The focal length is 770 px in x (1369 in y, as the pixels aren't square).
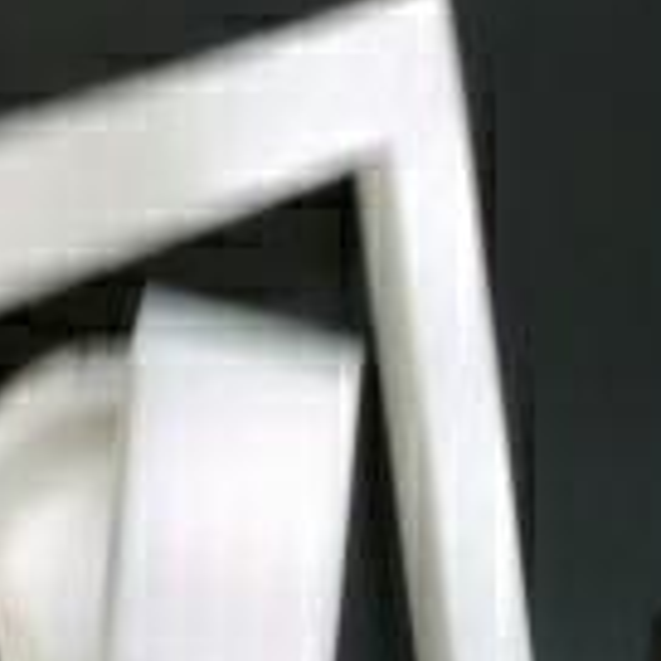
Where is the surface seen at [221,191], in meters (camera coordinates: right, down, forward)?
(-0.026, -0.018, 0.180)

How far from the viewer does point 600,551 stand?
0.793ft

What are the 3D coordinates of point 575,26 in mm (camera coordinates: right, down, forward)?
(72, -51, 232)

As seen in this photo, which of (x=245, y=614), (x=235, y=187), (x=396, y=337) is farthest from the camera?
(x=396, y=337)

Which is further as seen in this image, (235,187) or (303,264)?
(303,264)

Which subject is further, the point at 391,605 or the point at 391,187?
the point at 391,605

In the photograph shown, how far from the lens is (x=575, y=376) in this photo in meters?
0.237

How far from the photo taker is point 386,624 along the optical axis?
22.5 centimetres

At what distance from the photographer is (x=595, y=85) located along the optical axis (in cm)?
23.4

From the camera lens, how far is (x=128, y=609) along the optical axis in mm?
117

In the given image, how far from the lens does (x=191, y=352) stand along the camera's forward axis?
0.127m

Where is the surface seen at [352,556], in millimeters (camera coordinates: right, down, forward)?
(6, 36, 221)

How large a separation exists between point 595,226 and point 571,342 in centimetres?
2.1

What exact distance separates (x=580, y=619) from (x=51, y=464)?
0.157m

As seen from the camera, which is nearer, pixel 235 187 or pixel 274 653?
pixel 274 653

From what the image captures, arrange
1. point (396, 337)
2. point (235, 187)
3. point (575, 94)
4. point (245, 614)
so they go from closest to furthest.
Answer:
point (245, 614) < point (235, 187) < point (396, 337) < point (575, 94)

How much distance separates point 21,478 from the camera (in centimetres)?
18.2

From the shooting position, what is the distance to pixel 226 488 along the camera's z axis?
12.1 cm

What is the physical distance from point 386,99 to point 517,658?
87 mm

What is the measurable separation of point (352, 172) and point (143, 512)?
0.369ft

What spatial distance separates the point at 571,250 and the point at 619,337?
22 millimetres

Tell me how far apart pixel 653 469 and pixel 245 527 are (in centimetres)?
16.7

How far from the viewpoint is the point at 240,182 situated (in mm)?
181
